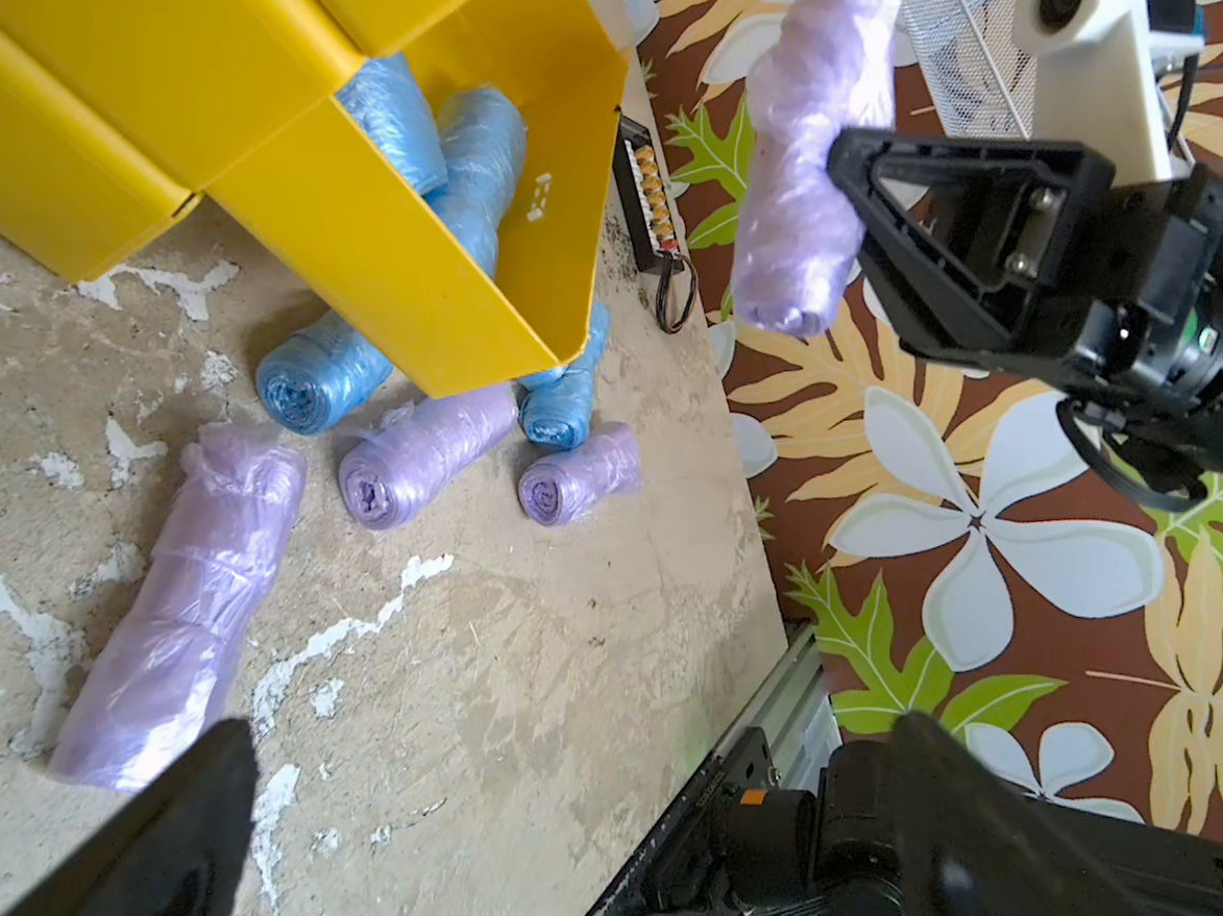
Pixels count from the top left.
(1) Estimate how far from the lens the lilac roll @ (161, 681) is. [inches]
Solution: The lilac roll @ (161, 681) sits about 8.0 in away.
(2) Not the length, the width: how wide is the lilac roll @ (161, 681) in inches?
Solution: Somewhere near 1.3 in.
(3) Need depth of the blue roll @ (557, 407) from the camera. [inches]
Solution: That's 16.2 in.
